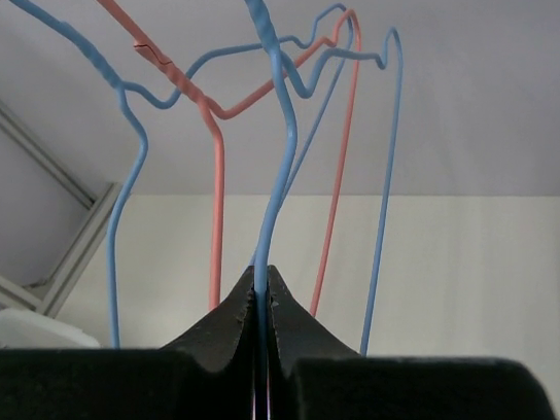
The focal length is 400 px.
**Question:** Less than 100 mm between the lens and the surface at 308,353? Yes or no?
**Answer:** Yes

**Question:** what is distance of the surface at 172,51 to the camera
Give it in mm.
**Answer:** 539

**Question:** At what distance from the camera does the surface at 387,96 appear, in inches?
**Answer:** 19.7

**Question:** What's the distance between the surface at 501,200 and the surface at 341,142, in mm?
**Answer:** 240

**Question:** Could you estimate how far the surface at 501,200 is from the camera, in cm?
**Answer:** 57.1

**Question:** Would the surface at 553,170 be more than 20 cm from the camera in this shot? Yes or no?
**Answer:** Yes

